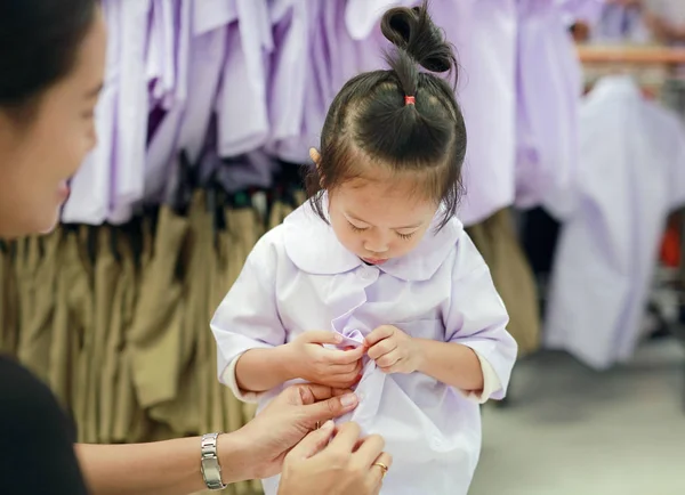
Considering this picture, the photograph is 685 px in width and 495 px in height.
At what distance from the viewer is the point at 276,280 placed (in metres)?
0.87

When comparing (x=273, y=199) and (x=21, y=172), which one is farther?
(x=273, y=199)

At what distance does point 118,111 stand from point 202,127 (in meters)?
0.15

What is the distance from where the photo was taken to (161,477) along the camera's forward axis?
826 millimetres

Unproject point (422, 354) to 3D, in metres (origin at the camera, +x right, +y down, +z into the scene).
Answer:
(0.08, 0.11, 0.81)

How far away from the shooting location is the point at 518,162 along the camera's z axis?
1.55 m

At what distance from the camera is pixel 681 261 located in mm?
2295

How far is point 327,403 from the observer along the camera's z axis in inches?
32.3

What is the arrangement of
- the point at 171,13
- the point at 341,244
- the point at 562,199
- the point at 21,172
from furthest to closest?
the point at 562,199
the point at 171,13
the point at 341,244
the point at 21,172

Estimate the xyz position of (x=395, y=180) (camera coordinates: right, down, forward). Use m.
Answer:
(0.05, -0.06, 0.74)

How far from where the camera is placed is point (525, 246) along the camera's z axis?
2451 mm

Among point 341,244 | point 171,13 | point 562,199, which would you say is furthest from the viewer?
point 562,199

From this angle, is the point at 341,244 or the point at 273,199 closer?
the point at 341,244

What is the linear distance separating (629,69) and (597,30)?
64 cm

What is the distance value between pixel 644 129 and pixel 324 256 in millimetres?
1491

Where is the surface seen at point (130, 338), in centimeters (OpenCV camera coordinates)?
(-38, 16, 140)

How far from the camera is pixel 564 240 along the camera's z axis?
208 cm

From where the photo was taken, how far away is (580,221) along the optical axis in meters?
2.06

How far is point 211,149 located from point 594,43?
5.62ft

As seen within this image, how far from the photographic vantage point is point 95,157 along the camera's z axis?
1304 millimetres

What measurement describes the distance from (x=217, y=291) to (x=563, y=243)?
1.05 metres

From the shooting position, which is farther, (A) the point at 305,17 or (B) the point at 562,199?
(B) the point at 562,199

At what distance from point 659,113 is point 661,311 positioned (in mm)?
605
